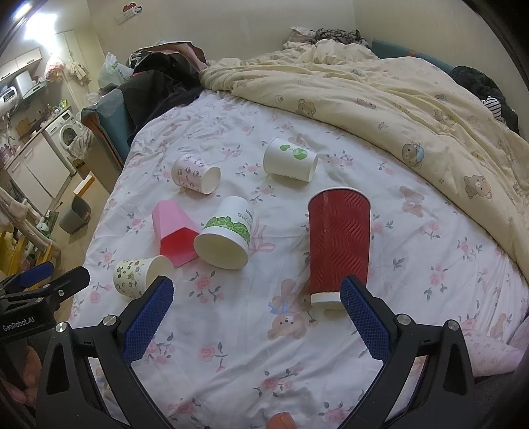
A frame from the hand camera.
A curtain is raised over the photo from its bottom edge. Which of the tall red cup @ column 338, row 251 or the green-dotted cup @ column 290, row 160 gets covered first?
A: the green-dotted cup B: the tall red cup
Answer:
B
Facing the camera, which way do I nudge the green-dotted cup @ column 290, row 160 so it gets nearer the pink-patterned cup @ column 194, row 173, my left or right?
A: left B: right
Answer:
B
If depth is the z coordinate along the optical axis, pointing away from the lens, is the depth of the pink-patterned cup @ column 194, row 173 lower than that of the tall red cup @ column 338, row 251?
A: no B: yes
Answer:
A
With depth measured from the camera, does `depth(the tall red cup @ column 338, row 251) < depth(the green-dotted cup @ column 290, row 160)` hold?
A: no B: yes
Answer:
B
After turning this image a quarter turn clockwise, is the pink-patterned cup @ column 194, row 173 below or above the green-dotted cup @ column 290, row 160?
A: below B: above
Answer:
B
